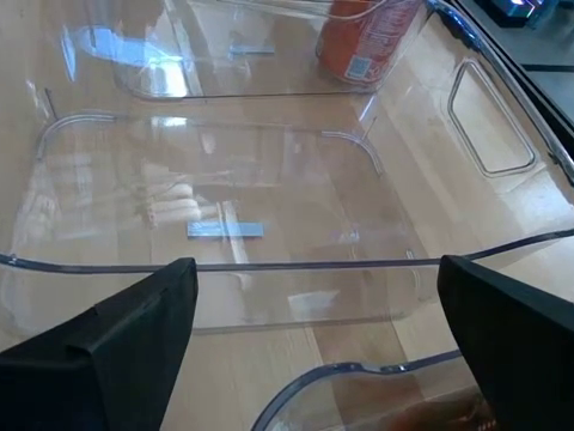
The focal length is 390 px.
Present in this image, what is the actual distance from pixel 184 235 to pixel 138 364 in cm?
15.9

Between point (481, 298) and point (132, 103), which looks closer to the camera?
point (481, 298)

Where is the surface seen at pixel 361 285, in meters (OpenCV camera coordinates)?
(0.045, 0.042, 0.235)

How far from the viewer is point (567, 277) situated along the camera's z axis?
280 millimetres

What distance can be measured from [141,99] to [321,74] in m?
0.154

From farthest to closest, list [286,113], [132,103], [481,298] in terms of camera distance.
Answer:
[286,113]
[132,103]
[481,298]

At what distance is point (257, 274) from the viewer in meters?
0.223

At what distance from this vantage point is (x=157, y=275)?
0.300ft

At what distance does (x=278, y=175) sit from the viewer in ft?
0.887

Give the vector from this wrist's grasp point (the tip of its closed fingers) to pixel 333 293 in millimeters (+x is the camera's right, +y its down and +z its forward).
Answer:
(17, 27, 118)

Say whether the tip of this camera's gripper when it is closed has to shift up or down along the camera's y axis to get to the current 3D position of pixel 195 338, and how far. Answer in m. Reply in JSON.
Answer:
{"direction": "down", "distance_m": 0.043}

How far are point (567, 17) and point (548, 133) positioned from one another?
3.653 metres

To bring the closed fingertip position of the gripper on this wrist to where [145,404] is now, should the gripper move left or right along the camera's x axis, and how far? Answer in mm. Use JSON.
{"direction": "left", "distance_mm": 37}

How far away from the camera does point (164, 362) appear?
84mm

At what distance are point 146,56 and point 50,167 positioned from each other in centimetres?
13.0

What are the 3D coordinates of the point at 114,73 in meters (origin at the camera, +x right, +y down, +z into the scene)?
(-0.130, -0.107, 0.291)

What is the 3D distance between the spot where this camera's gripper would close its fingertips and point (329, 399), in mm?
111

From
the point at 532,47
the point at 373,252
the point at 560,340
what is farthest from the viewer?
the point at 532,47

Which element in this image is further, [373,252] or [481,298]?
[373,252]

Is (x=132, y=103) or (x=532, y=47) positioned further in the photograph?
(x=532, y=47)

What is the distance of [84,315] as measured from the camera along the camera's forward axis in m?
0.071

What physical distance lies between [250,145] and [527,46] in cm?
288.5

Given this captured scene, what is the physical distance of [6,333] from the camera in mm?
175

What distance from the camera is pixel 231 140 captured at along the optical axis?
10.99 inches

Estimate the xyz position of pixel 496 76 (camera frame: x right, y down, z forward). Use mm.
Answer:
(113, -75, 209)

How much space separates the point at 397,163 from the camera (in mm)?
307

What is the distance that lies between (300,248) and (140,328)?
0.172 m
